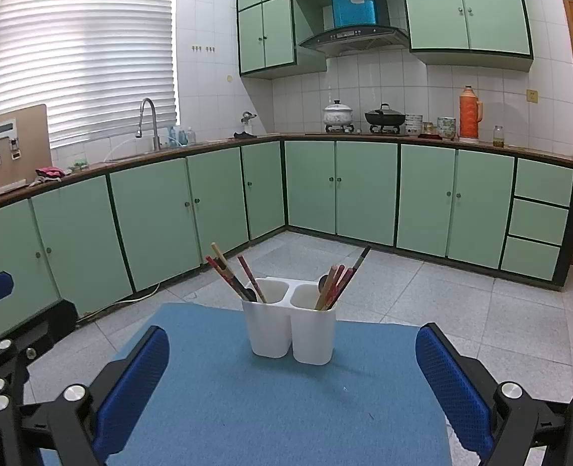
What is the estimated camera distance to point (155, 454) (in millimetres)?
308

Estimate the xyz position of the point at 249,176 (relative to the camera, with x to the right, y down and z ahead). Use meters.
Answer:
(-0.261, -0.397, 2.119)

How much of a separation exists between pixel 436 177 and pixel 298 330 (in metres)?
1.560

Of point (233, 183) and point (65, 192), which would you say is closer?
point (65, 192)

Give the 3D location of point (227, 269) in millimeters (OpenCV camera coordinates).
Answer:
(-81, 50, 415)

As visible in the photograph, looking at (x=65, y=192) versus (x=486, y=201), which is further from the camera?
(x=486, y=201)

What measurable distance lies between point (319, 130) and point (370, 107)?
54.3 cm

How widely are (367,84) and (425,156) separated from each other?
98.4cm

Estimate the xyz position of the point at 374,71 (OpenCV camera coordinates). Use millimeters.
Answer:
(705, -1312, 2180)

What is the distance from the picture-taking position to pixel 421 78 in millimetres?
1968

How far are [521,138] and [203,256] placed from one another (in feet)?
7.648

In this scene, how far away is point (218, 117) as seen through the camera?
242.1 centimetres

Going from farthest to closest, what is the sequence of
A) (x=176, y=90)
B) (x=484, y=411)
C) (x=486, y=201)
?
1. (x=176, y=90)
2. (x=486, y=201)
3. (x=484, y=411)

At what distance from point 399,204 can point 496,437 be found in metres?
1.956

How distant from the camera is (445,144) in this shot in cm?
155.9

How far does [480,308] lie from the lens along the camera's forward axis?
1.329m

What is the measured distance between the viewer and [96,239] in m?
1.351

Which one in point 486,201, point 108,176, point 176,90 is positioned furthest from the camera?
point 176,90

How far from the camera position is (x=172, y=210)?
1.673 metres

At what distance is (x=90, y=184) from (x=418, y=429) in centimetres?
156.4

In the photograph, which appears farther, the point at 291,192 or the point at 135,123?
the point at 291,192

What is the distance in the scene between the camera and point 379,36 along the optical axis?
170.0 centimetres

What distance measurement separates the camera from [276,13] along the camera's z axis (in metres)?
2.037
